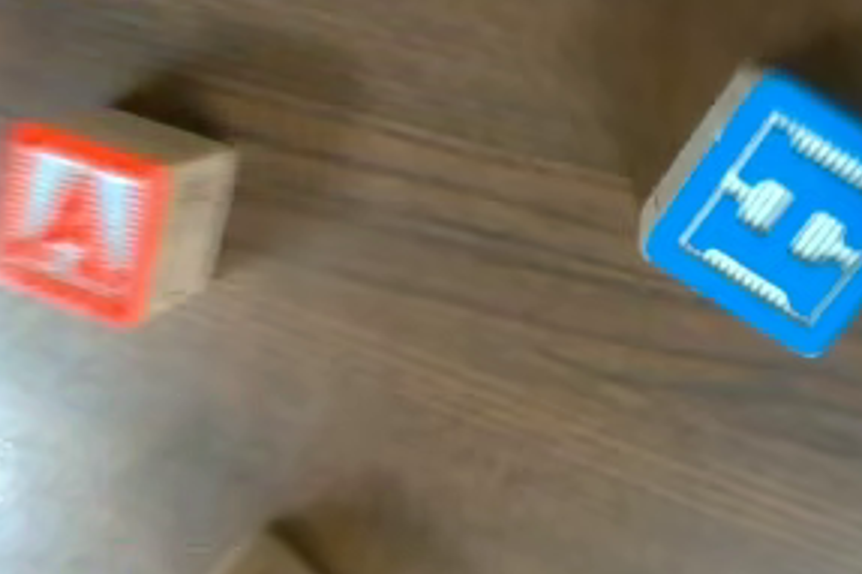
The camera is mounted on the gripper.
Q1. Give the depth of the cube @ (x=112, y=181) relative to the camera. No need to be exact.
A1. Approximately 165 millimeters.

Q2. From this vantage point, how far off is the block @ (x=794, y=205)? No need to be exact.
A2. It's 136 millimeters away.

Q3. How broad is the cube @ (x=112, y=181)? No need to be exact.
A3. Maybe 41 millimeters.

